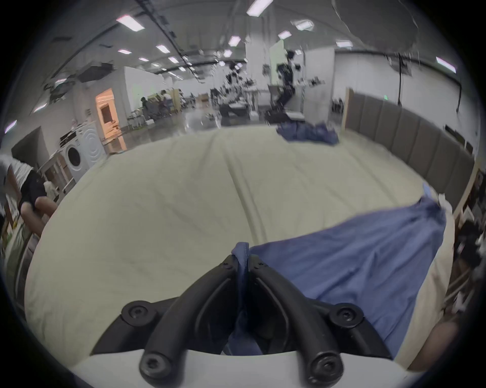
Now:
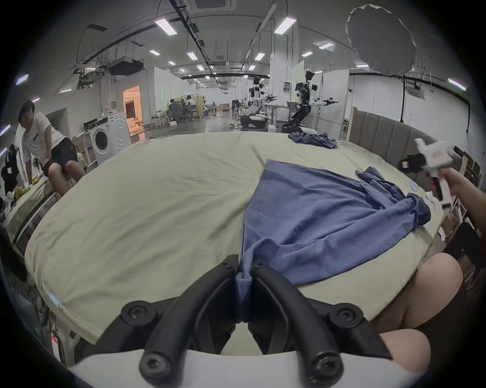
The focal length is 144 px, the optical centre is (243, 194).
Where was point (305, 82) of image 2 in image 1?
[286, 62]
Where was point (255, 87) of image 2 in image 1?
[232, 73]
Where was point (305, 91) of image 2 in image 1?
[288, 72]
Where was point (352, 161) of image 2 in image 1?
[363, 164]
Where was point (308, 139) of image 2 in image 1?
[305, 135]
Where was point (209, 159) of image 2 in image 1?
[161, 202]
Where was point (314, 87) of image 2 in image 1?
[297, 67]
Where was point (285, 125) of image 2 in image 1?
[268, 111]
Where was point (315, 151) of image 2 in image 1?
[317, 154]
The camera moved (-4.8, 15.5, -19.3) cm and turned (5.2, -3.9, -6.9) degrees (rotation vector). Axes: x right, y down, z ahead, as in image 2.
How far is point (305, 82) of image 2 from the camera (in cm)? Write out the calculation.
Same point in image 1: (286, 62)
Lens distortion: too large to triangulate
Depth by eye ≈ 206.4 cm
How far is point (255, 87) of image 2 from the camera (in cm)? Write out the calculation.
Same point in image 1: (232, 73)
Lens distortion: too large to triangulate
Depth by eye ≈ 325.9 cm
